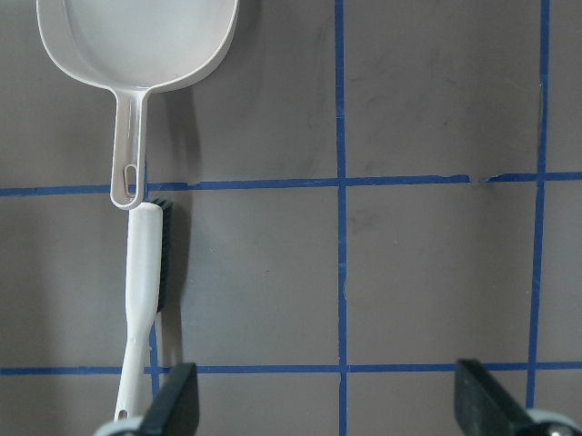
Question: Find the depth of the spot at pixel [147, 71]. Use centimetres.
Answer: 50.3 centimetres.

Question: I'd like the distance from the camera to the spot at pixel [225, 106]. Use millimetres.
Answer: 506 millimetres.

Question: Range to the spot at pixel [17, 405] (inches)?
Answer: 22.1 inches.

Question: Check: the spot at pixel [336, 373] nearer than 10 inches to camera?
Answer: No.

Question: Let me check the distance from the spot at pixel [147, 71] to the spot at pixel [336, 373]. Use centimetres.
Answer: 44.2 centimetres.

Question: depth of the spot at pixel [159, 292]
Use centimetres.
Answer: 51.8 centimetres.

